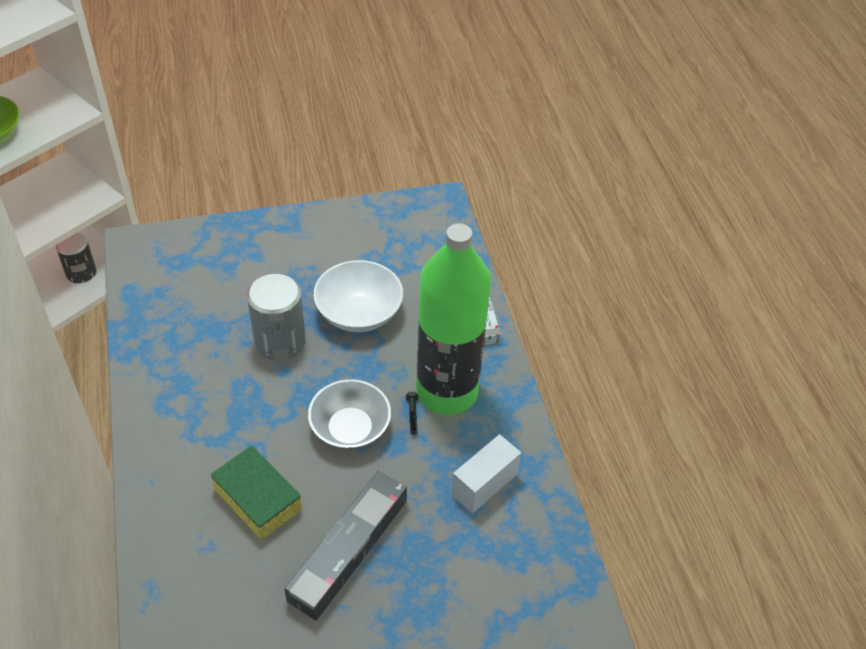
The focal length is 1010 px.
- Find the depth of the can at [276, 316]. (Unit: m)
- Around 1.37 m.
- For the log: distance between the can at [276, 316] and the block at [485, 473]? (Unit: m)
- Around 0.36 m, point to point.
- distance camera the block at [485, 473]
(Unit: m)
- Around 1.28 m.
